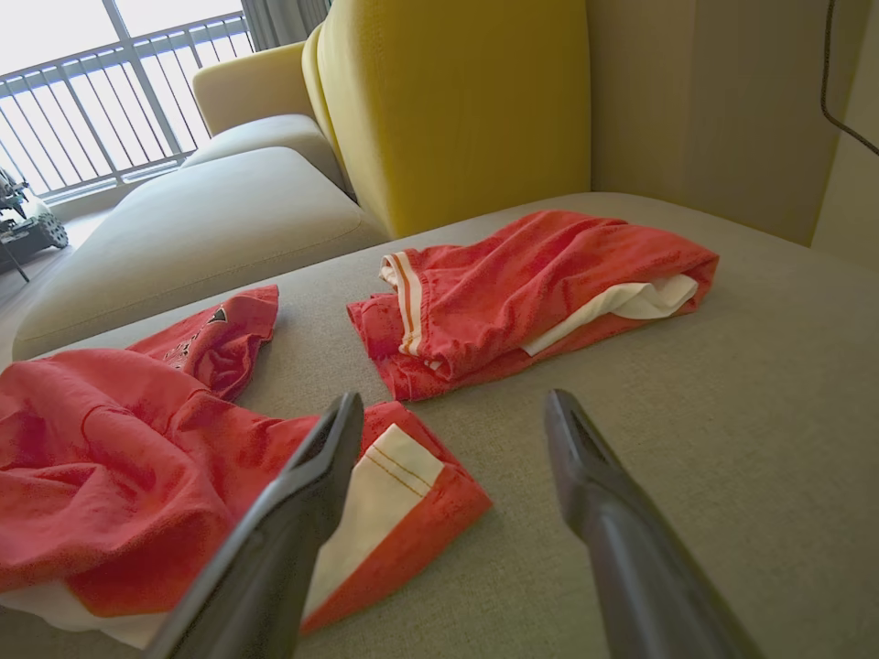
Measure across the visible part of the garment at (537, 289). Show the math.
Actual span ≈ 21.3 cm
Edges: (361, 340), (696, 244)
Apparent span = √((696 − 361)² + (340 − 244)²) = 348 px
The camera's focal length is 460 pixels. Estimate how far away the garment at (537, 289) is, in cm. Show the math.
Depth = focal length × actual span / apparent span = 460 × 21.3 / 348 = 28.2 cm
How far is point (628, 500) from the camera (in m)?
0.073
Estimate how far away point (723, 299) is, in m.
0.274
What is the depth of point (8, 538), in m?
0.167
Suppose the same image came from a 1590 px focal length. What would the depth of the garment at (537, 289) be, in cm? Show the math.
Depth = focal length × actual span / apparent span = 1590 × 21.3 / 348 = 97.3 cm
